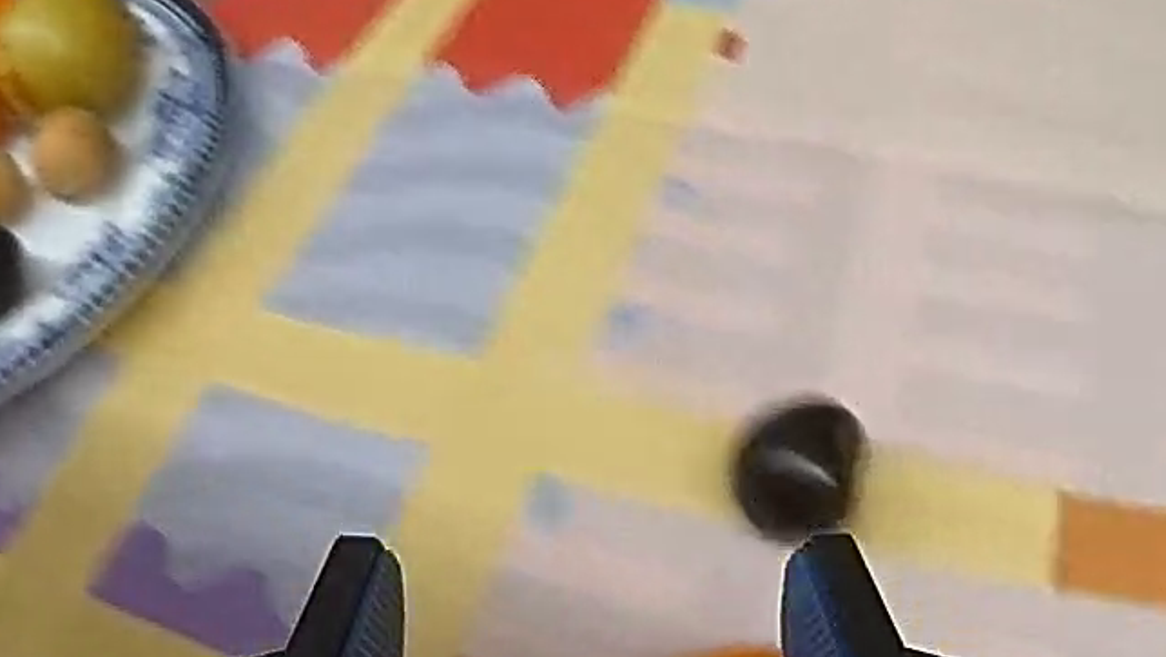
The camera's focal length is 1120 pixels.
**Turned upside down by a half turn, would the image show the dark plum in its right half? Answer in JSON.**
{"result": "no"}

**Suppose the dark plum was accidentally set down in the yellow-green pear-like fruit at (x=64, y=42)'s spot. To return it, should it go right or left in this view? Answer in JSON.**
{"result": "right"}

